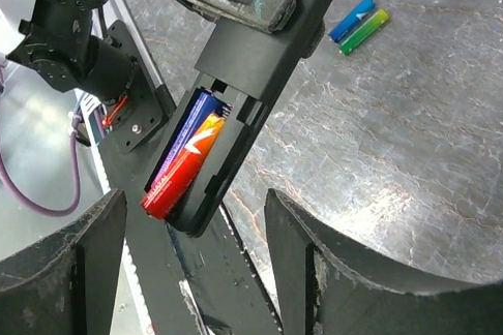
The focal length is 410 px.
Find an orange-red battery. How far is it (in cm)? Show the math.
Pixel: (175, 181)
Opposite edges: (149, 214), (224, 119)
Size in the image = sqrt((224 - 149)**2 + (214 - 119)**2) = 121 px
Real size ~ 4.2 cm
Depth = focal length * real size / size in the image = 410 * 4.2 / 121 = 14.2 cm
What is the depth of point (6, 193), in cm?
61.2
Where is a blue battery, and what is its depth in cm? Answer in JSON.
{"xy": [365, 5], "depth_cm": 32.2}
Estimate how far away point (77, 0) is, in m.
0.30
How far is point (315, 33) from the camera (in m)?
0.14
